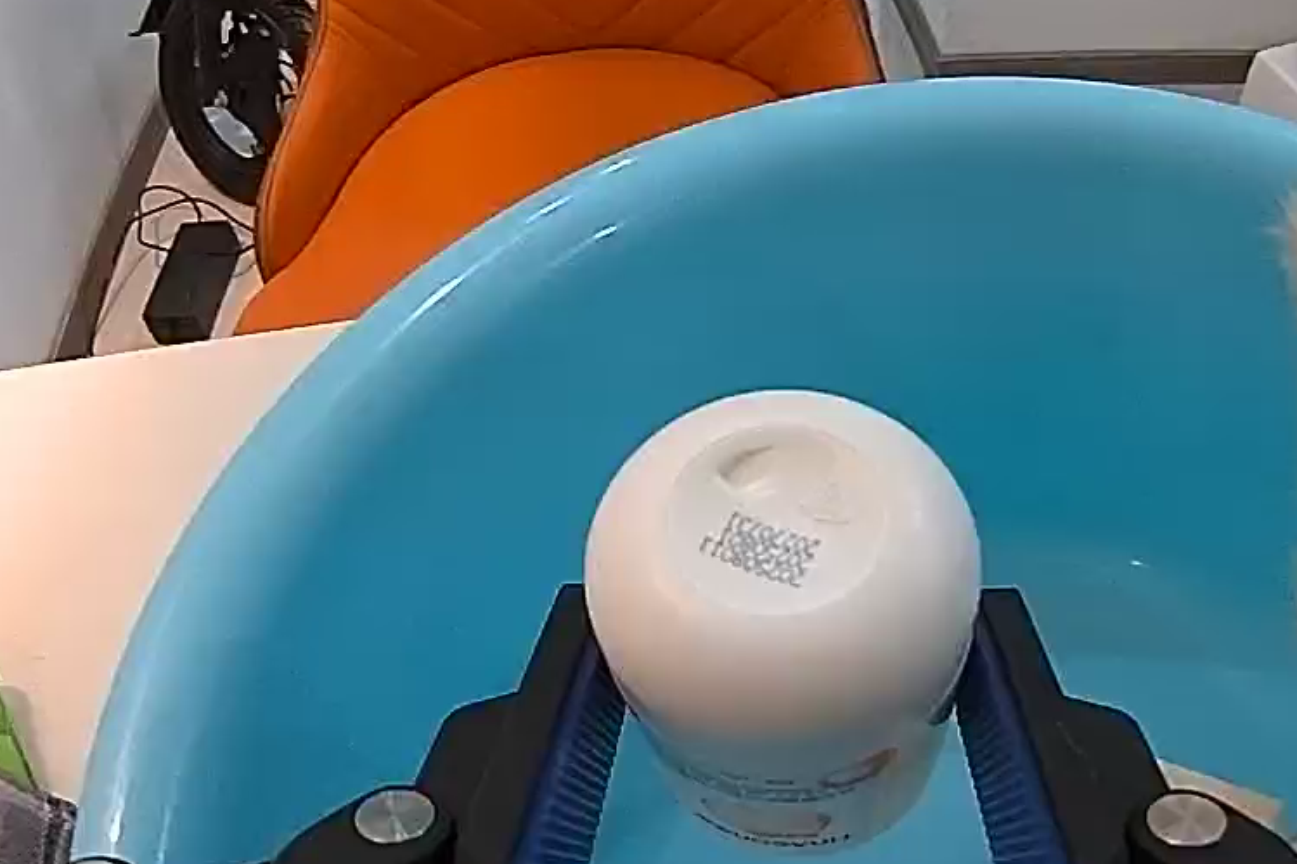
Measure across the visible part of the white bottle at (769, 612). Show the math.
True size ~ 3.7 cm
Endpoints: (586, 554), (959, 672)
Size in pixels = sqrt((959 - 586)**2 + (672 - 554)**2) = 391 px
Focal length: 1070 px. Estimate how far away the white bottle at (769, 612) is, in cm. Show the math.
Depth = focal length * true size / size in pixels = 1070 * 3.7 / 391 = 10.1 cm
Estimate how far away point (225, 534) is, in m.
0.138
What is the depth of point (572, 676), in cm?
9.8
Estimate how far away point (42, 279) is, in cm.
113.5
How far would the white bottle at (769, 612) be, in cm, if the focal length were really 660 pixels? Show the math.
Depth = focal length * true size / size in pixels = 660 * 3.7 / 391 = 6.2 cm
